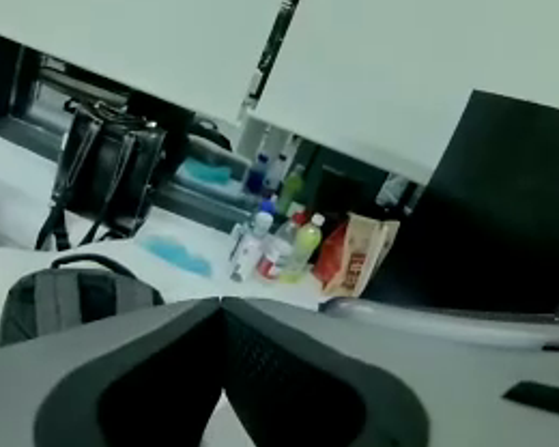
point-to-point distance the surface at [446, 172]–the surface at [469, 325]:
21.8 inches
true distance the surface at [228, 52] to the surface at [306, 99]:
8.8 inches
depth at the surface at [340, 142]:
32.0 inches
